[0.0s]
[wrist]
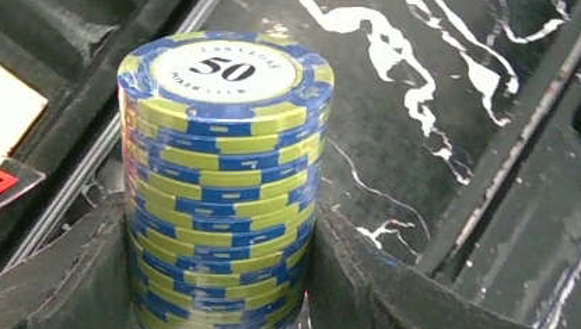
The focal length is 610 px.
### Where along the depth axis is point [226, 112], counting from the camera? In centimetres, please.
Approximately 9.9 centimeters

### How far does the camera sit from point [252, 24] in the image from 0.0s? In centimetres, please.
Approximately 26.8 centimeters

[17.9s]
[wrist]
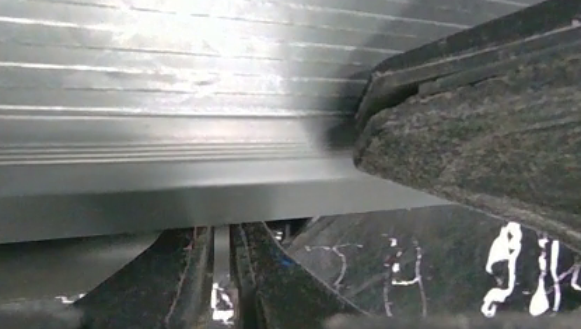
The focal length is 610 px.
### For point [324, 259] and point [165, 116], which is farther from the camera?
Point [324, 259]

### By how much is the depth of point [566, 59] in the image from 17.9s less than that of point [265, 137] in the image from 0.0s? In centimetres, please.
3.2 centimeters

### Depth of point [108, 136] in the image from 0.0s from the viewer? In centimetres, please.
Approximately 19.2 centimeters

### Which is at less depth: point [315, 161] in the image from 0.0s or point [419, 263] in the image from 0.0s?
Point [315, 161] in the image from 0.0s

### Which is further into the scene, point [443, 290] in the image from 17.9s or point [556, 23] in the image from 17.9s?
Point [443, 290] in the image from 17.9s

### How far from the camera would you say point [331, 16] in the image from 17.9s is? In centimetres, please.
Approximately 8.4 centimeters

